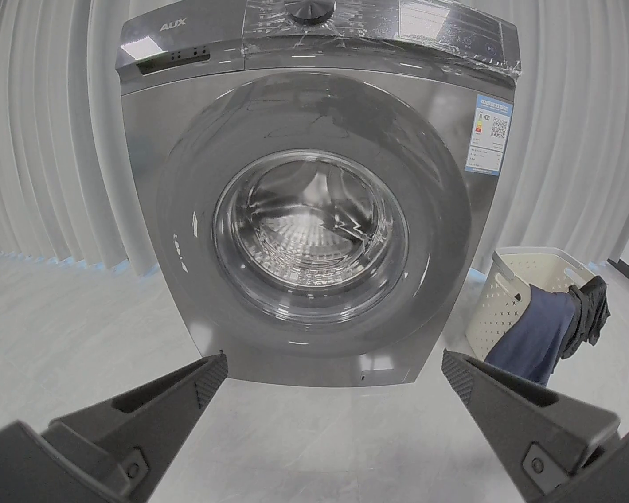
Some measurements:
What's the camera's distance to the cream laundry basket at (516, 291)? Use centimetres.
47.4 cm.
Would you say the dark grey washing machine at (312, 185) sits under 20 cm away from the camera? (Y/N)
N.
Which is more close to camera, point (388, 100) or point (443, 409)?
Point (388, 100).
Which one's further back, point (425, 244) or point (323, 346)?
Point (323, 346).
What's the spatial distance between the cream laundry basket at (516, 291) and the dark grey washing machine at (312, 185)? Use centimetres.
59.0 cm.
Looking at this photo, is point (337, 118) or point (270, 158) farther from where the picture was taken?
Point (270, 158).
